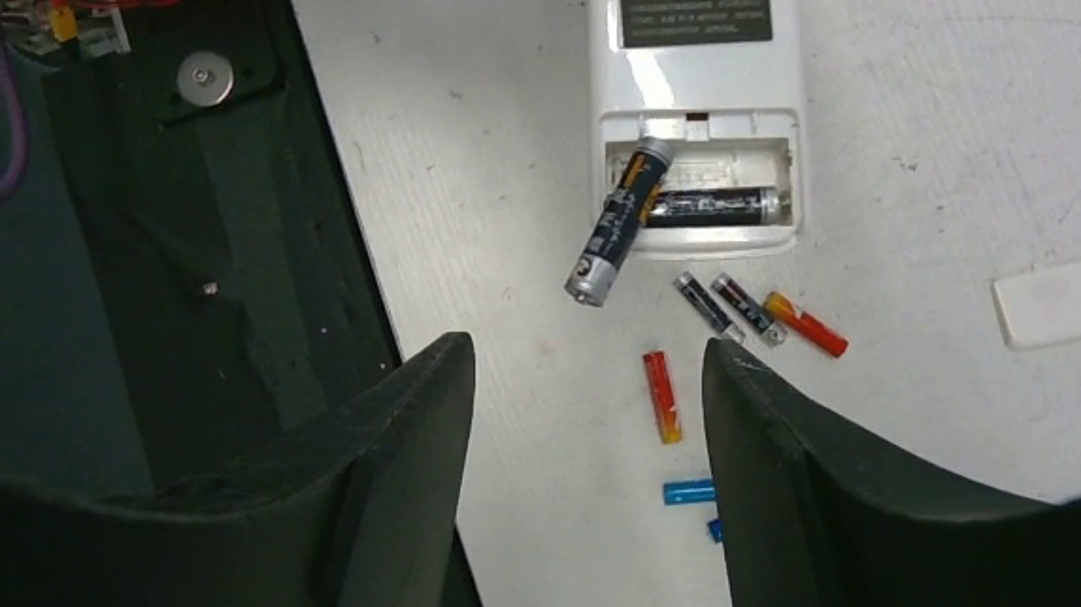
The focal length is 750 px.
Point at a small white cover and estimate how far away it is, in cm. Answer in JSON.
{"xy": [1051, 302], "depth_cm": 35.0}
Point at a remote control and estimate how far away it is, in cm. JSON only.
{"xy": [695, 72], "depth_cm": 18.0}
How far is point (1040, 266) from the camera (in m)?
0.35
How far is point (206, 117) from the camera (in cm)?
37.9
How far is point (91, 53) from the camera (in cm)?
38.4
